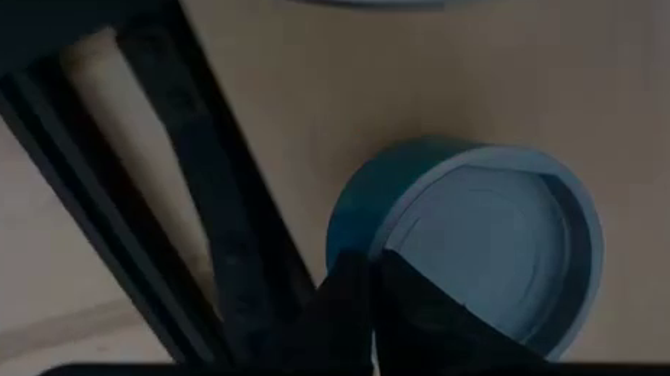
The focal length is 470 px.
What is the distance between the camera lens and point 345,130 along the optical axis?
0.516 feet

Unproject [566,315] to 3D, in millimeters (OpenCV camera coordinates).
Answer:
(69, 38, 140)

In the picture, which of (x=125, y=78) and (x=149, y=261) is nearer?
(x=125, y=78)

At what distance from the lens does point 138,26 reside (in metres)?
0.16

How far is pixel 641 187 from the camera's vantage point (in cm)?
16.6

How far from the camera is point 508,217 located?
5.34 inches

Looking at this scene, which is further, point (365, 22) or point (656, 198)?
point (656, 198)

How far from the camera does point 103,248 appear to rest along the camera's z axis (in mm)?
203

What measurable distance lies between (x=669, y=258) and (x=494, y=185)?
0.10 m

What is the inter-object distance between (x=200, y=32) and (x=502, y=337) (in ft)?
0.40

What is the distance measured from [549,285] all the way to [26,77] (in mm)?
193

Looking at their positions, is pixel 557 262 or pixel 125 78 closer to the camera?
pixel 557 262

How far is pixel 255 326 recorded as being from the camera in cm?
15.9

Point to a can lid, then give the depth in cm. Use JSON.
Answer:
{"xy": [489, 248], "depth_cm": 13.7}

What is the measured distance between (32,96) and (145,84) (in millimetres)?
48

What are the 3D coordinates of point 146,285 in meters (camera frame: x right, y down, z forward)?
(-0.087, 0.045, 0.214)

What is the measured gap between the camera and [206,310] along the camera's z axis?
0.23 meters

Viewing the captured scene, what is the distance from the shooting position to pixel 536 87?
15.1cm

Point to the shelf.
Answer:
(193, 219)
